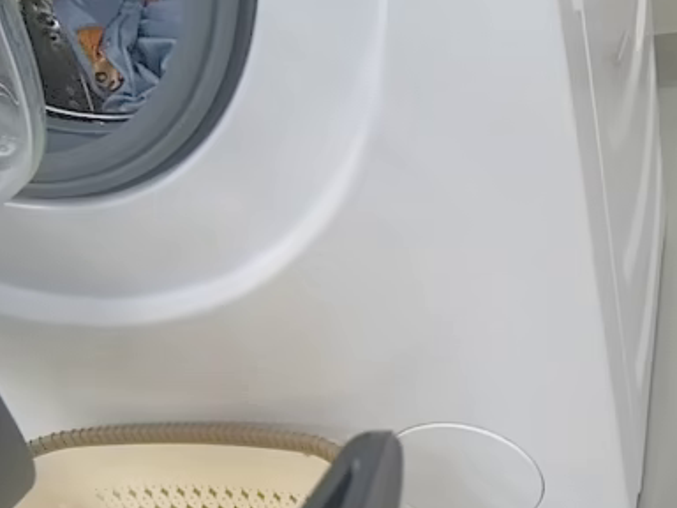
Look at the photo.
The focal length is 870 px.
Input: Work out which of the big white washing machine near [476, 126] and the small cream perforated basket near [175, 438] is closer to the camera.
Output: big white washing machine
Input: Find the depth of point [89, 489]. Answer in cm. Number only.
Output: 60.3
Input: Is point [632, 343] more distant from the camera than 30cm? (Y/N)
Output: Y
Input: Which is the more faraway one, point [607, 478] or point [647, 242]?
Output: point [647, 242]
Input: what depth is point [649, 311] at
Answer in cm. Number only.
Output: 61.4
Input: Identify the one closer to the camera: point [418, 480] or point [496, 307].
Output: point [496, 307]
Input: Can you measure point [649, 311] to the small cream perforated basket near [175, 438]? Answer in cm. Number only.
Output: 34.0
